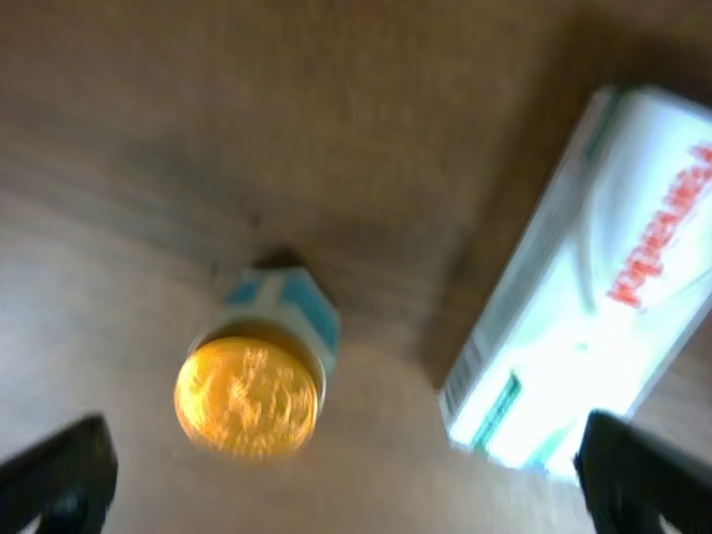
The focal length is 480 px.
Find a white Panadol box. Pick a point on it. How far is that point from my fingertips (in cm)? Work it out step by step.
Where the fingertips would meet: at (346, 438), depth ≈ 9.5 cm
White Panadol box: at (674, 184), depth ≈ 12.7 cm
Forward = object depth - fingertip depth = 12.7 - 9.5 = 3.2 cm
Right of the fingertips ≈ 8.7 cm
Down from the fingertips ≈ -5.6 cm
Total distance = √(forward² + right² + down²) = √(3.2² + 8.7² + (-5.6)²) = 10.8 cm
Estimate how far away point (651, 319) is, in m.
0.142
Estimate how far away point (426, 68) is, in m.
0.144
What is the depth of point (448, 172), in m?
0.155
